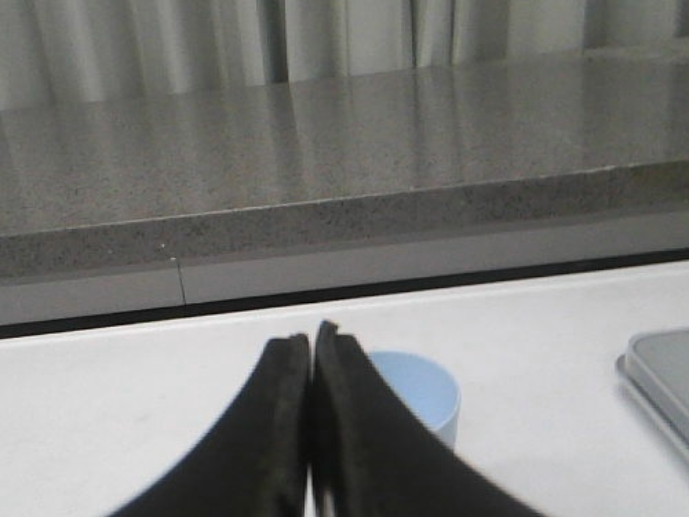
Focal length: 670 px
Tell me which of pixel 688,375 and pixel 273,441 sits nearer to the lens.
Pixel 273,441
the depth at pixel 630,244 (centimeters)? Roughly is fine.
63 cm
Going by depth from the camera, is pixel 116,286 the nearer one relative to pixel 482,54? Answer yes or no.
Yes
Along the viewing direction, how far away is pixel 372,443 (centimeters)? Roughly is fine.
8 cm
